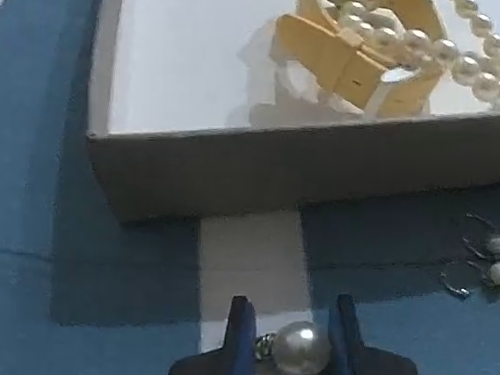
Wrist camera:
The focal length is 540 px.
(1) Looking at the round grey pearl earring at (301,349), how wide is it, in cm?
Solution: Something like 1.3 cm.
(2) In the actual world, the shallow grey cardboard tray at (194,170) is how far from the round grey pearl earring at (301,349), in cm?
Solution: 4.9 cm or so.
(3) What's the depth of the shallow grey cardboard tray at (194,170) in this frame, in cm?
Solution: I'd estimate 12.9 cm.
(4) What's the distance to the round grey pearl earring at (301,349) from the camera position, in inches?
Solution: Close to 4.6 in.
